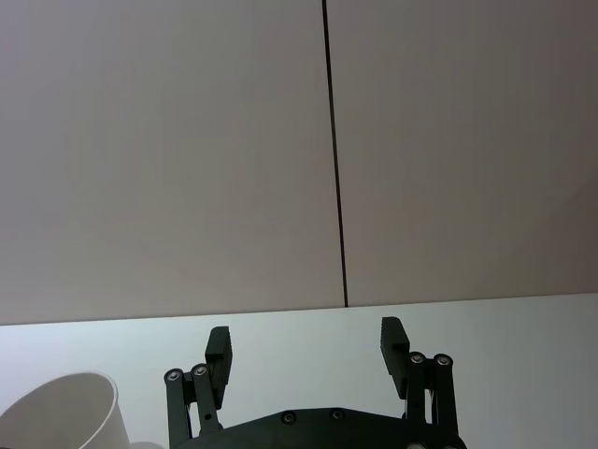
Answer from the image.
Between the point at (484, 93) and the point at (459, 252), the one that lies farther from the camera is the point at (459, 252).
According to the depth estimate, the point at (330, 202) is 17.8 inches from the camera.
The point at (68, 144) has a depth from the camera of 17.6 inches.
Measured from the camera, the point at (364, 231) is 18.3 inches away.
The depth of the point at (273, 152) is 17.0 inches.
